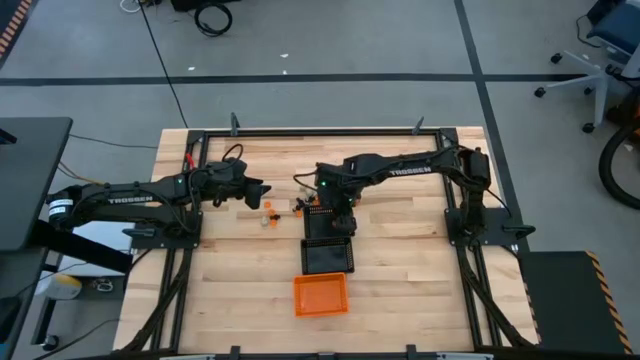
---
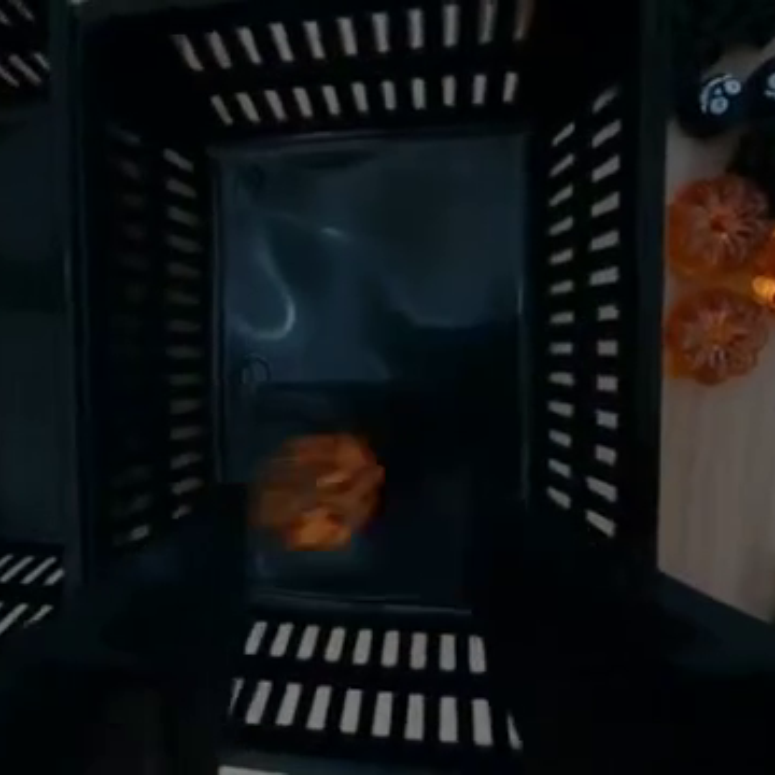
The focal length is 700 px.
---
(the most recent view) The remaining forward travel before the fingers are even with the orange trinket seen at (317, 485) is 0.06 meters.
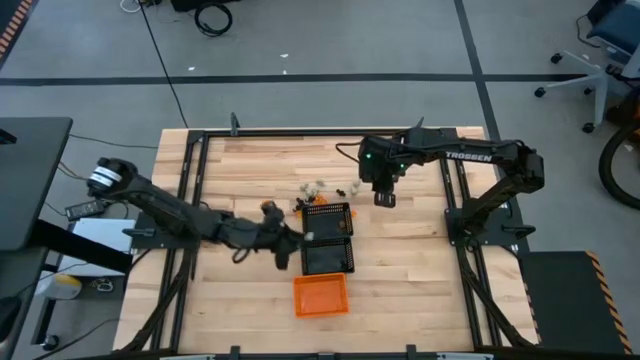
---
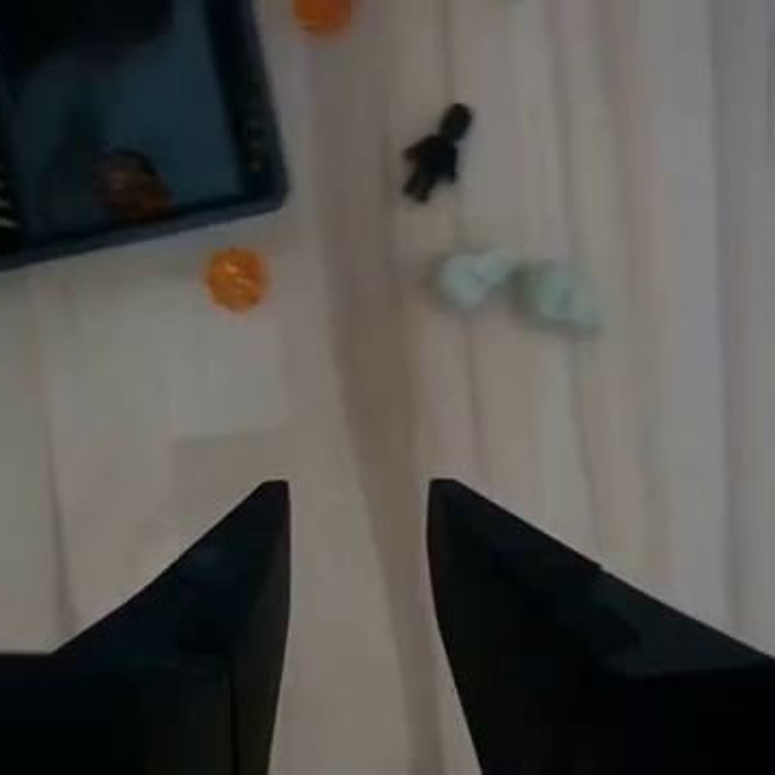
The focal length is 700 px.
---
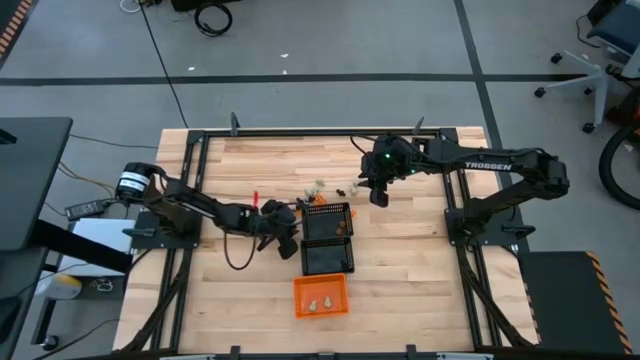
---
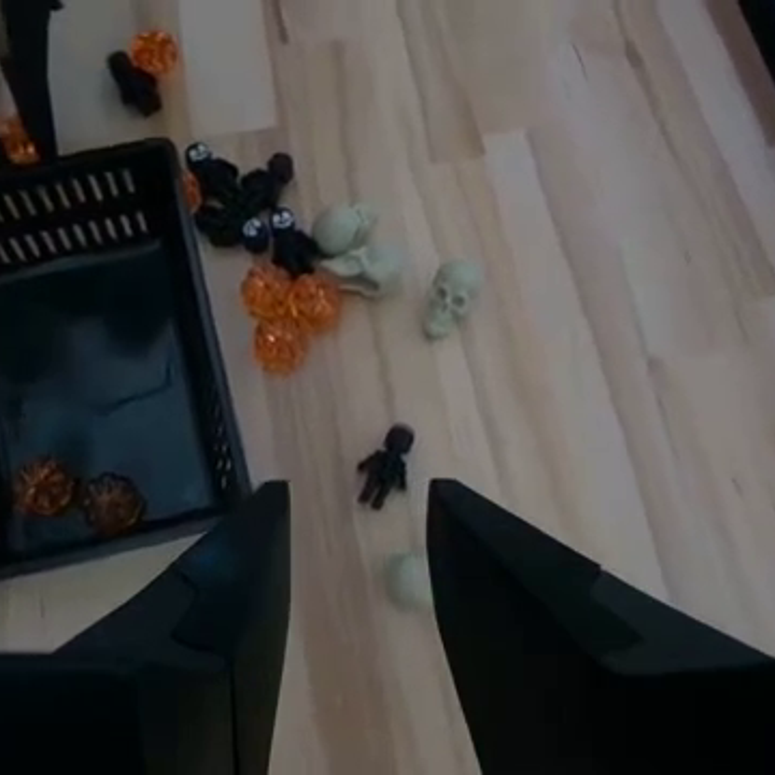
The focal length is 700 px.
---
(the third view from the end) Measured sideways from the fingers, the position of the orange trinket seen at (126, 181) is 0.07 meters left.
